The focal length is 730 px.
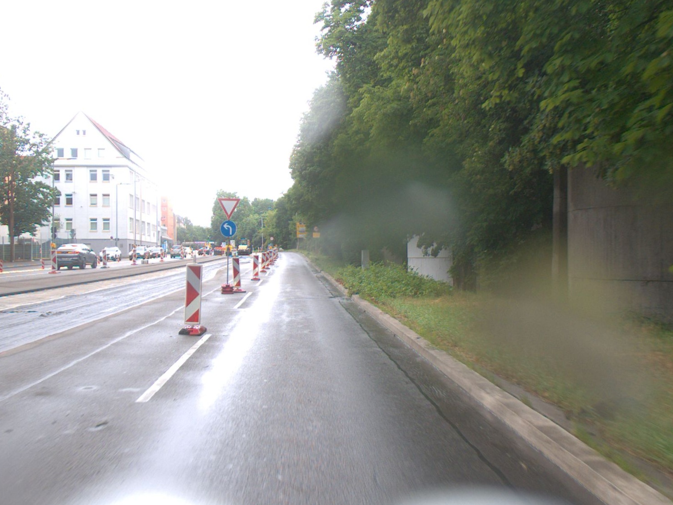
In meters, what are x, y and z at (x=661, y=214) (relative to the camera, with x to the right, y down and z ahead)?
(6.65, -0.75, 15.16)

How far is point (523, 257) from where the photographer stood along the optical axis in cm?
2106

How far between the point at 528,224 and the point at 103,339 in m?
13.3

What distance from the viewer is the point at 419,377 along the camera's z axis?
8.94 meters

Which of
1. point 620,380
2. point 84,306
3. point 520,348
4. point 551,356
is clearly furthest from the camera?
point 84,306

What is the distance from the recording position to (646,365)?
8.70 m

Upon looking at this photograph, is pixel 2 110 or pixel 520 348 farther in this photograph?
pixel 2 110

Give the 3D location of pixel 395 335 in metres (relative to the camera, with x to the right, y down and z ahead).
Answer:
(1.07, 1.44, 13.32)

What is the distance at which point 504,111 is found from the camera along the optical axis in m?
16.1

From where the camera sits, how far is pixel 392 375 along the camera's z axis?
9169mm

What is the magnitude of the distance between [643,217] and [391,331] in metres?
5.72

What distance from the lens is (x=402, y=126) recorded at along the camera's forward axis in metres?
24.8

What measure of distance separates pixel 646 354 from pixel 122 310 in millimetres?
12639

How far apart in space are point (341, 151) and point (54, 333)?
2940 cm

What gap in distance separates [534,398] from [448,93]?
16.3m

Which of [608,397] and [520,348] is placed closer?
[608,397]

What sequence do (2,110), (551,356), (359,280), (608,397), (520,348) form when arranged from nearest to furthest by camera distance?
(608,397) → (551,356) → (520,348) → (359,280) → (2,110)

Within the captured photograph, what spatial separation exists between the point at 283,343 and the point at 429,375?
348cm

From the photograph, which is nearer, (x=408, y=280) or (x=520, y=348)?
(x=520, y=348)

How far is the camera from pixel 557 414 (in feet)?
21.4

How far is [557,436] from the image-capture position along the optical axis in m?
5.73

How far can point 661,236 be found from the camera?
15173 millimetres

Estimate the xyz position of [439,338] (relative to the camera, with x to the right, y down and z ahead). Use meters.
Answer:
(1.56, 1.24, 11.17)
